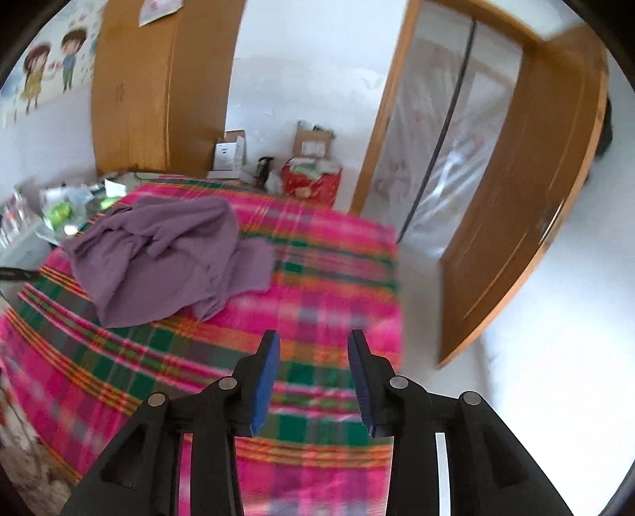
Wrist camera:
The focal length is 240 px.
> Guess how far the point at (393,196) is from the lens.
1691 mm.
> How much is the distance from the point at (333,243) to the point at (383,348)?
260 mm.
> What is the depth value of the point at (118,333)?
269 mm.
> Of the two, the point at (383,348) and the point at (139,114), which is closest to the camera?
The point at (383,348).
